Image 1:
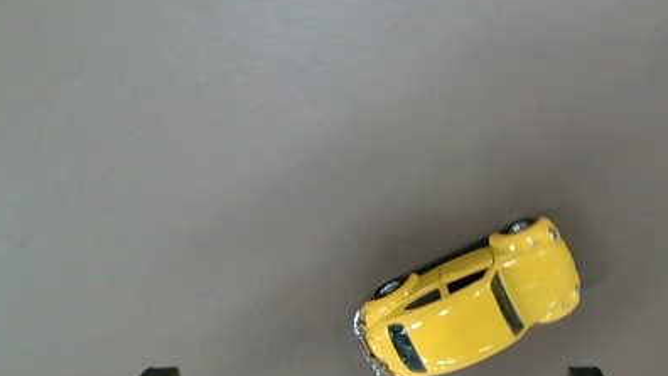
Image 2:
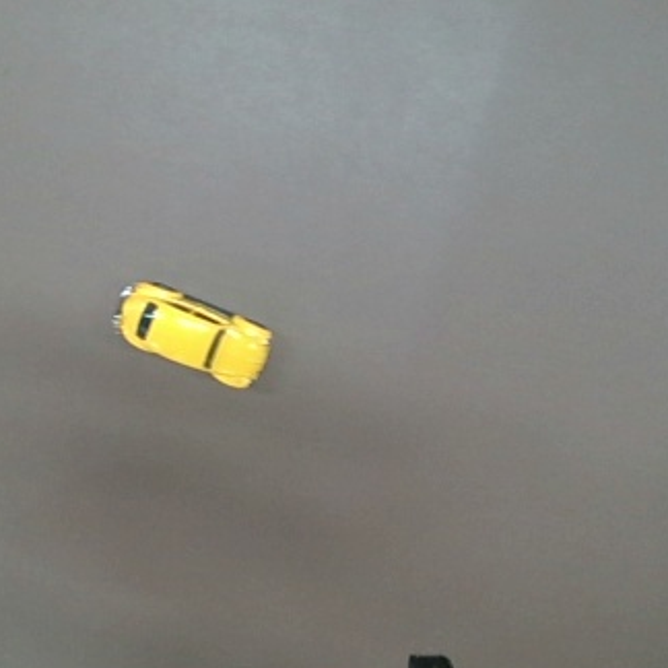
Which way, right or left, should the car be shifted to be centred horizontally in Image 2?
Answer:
right
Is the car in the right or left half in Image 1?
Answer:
right
